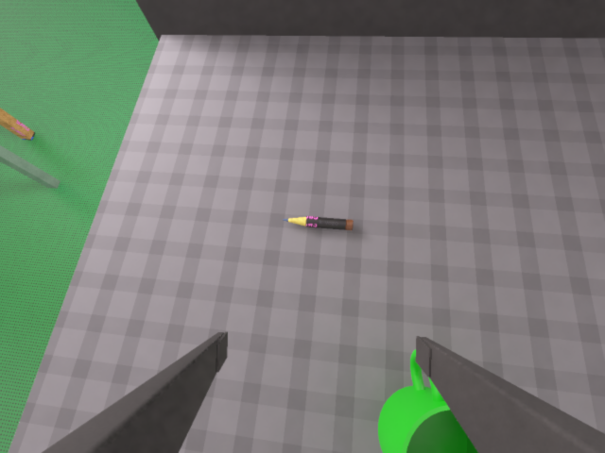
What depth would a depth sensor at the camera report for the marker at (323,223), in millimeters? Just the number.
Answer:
369
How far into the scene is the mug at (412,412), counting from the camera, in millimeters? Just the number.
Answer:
235
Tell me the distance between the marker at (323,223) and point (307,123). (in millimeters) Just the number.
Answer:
159
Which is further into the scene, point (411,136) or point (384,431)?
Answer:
point (411,136)
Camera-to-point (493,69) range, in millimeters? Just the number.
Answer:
444
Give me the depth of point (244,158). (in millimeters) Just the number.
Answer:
425
